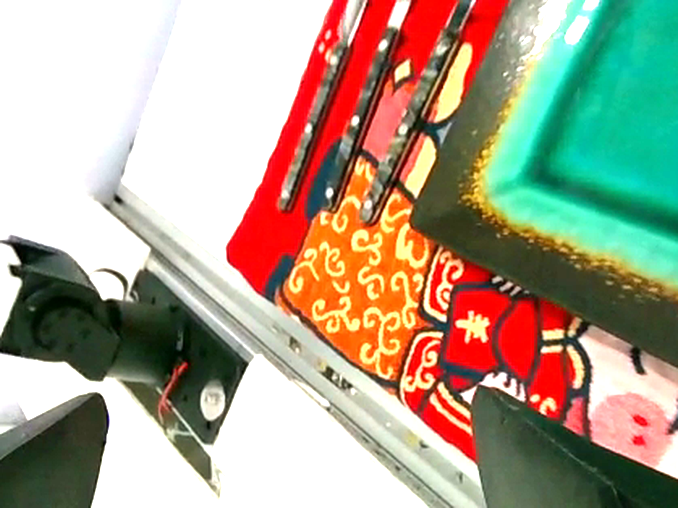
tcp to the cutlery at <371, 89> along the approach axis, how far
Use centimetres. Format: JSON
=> {"answer_cm": 26.9}
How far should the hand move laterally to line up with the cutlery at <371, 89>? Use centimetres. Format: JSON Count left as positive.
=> {"left_cm": -4.3}
